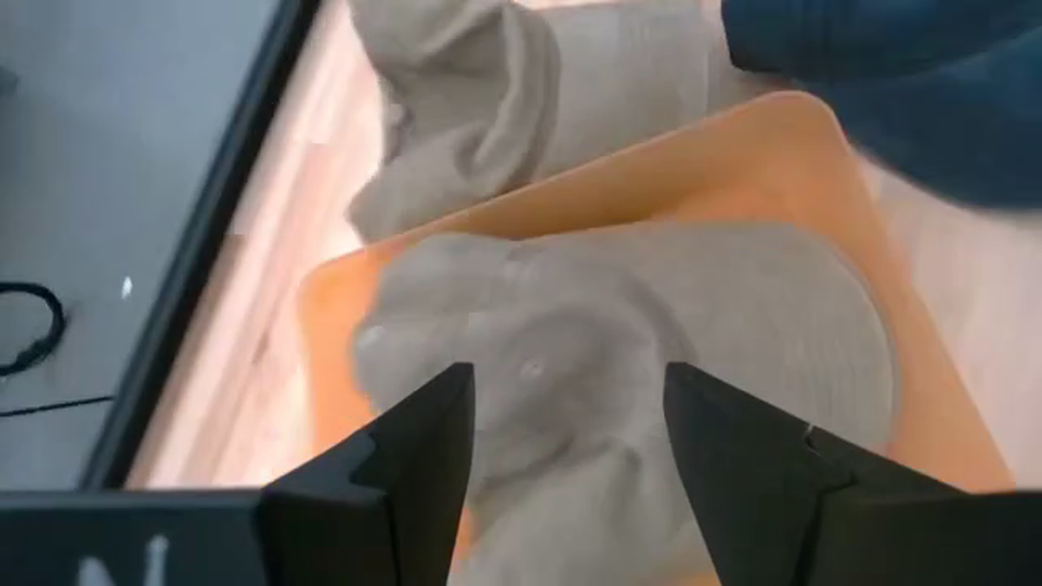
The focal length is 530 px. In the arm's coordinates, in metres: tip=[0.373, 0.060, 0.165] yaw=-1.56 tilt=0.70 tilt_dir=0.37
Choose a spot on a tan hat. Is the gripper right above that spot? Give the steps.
Tan hat: at (634, 352)
Where the gripper would land: (615, 414)
Error right in the picture ≈ 0.007 m
Error up in the picture ≈ 0.019 m
Picture right, in the arm's axes = (cos(yaw), sin(yaw)) = (cos(-1.56), sin(-1.56)) = (0.011, -1.000)
Picture up, in the arm's axes = (-sin(yaw), cos(yaw)) = (1.000, 0.011)
Move = error right * picture right + error up * picture up = 0.007 * (0.011, -1.000) + 0.019 * (1.000, 0.011) = (0.019, -0.007) m
Goal = tip + move = (0.373, 0.060) + (0.019, -0.007) = (0.392, 0.053) m
Length of the move = sqrt(0.019^2 + (-0.007)^2) = 0.02025 m
Lined up (within 0.02 m)? 0.02025 >= 0.02, so no
